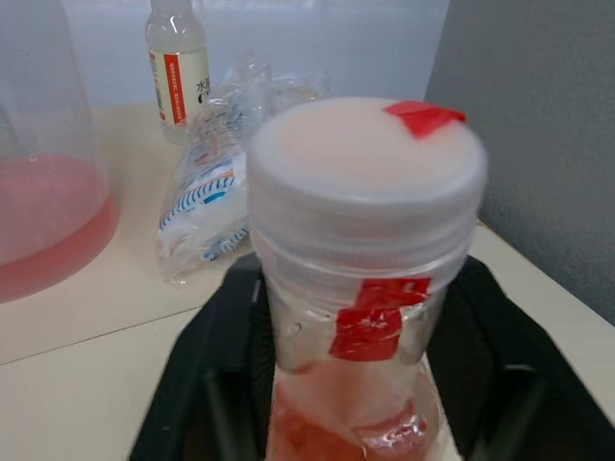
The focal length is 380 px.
Estimate the camera's range to the white cap.
A) 0.116m B) 0.054m
B
Do you know how wide the white cap is?
A) 0.036m B) 0.022m
A
